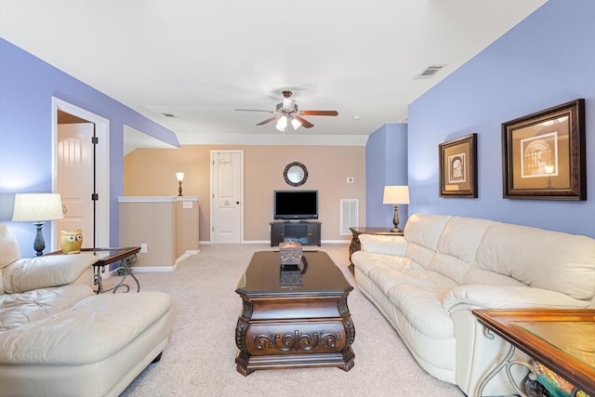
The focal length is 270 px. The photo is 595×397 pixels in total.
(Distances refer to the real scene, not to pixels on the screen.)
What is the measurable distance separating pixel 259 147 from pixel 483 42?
4.81 m

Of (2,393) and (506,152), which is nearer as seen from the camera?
(2,393)

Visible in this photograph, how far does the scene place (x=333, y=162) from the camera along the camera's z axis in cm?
662

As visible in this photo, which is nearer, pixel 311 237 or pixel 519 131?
pixel 519 131

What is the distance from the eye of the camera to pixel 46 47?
8.41 feet

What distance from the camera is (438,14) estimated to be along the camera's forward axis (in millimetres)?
2082

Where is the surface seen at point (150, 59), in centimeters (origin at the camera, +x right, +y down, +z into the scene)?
(-151, -143, 278)

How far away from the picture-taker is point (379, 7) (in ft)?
6.59

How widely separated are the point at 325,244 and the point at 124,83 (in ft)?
16.0

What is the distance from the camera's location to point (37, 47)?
2562mm

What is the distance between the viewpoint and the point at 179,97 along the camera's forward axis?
12.7 ft

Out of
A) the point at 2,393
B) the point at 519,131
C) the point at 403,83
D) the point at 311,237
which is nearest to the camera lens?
the point at 2,393

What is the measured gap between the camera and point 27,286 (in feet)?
6.49

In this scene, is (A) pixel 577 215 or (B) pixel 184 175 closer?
(A) pixel 577 215

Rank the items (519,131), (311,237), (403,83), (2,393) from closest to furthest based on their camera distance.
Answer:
(2,393)
(519,131)
(403,83)
(311,237)

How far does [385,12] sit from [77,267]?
3066 mm

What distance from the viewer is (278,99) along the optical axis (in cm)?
396

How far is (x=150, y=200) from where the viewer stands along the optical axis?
4.18 m

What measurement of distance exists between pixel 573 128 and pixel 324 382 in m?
2.28

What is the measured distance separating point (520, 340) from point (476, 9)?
2235 millimetres

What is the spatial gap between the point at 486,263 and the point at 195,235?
188 inches

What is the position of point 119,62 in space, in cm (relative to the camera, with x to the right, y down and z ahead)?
(-187, -143, 286)

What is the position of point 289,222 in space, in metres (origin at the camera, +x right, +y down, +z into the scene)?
(-0.18, 0.55, 6.13)
